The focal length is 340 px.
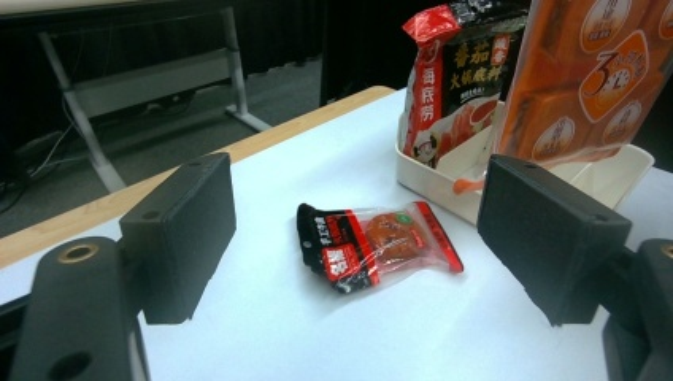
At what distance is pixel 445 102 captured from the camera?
0.389 meters

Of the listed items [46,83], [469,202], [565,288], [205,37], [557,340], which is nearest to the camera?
[565,288]

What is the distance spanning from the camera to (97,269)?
60 millimetres

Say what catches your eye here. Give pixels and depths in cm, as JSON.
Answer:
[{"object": "small red snack packet", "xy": [373, 245], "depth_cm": 33.5}]

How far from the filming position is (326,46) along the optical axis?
1499 millimetres

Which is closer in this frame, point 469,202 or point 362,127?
point 469,202

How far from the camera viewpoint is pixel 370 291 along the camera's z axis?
316mm

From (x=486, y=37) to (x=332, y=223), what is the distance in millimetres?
263

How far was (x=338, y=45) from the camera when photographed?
1502mm

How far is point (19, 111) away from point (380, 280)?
2068 millimetres

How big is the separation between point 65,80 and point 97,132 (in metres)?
0.608

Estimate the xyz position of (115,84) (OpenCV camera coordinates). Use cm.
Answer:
(-97.0, -46.3, 150.4)

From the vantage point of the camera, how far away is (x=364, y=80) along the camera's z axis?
1.606 m

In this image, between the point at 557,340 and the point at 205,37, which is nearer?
the point at 557,340

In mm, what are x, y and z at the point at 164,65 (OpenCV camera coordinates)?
(-818, -594, 1639)

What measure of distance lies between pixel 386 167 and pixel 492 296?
0.220m

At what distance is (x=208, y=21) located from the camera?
2055 mm

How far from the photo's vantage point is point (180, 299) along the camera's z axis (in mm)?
73
